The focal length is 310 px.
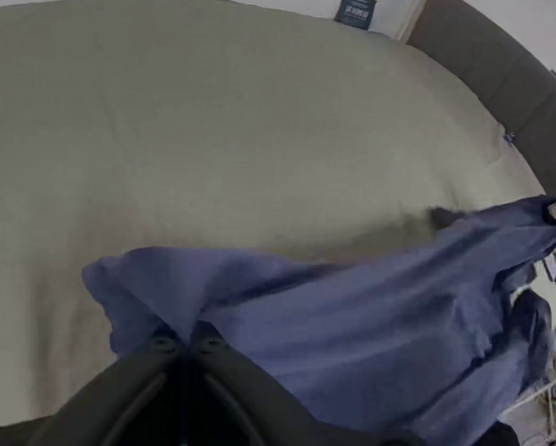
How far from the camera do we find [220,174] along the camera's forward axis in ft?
1.185

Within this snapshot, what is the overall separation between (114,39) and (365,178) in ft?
1.773

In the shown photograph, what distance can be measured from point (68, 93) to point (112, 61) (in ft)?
0.401

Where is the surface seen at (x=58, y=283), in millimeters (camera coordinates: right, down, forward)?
(-196, 61, 226)

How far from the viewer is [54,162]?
0.926ft

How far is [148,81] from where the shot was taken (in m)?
0.418

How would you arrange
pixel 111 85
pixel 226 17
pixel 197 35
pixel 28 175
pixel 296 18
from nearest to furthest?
pixel 28 175 < pixel 111 85 < pixel 197 35 < pixel 226 17 < pixel 296 18

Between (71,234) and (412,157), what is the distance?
1.857 ft

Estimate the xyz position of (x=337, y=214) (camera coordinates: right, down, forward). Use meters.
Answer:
(0.078, -0.011, 0.401)

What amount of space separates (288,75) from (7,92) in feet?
1.699

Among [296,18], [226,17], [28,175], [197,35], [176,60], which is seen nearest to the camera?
[28,175]

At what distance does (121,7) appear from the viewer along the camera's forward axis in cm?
58.8

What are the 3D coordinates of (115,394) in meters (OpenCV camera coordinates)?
(-0.038, 0.046, 0.063)

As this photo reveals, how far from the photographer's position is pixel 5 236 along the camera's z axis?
21.9cm

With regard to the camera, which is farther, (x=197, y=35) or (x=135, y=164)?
(x=197, y=35)

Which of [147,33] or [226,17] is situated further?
[226,17]

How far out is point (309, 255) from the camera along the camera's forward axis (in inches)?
13.80

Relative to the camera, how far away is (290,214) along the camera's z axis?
1.214ft

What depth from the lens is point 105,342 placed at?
0.222 meters

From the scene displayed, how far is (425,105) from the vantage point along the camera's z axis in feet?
2.382

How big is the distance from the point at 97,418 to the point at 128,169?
31.4 centimetres

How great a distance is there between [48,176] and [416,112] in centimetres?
75.5

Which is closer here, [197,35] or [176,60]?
[176,60]
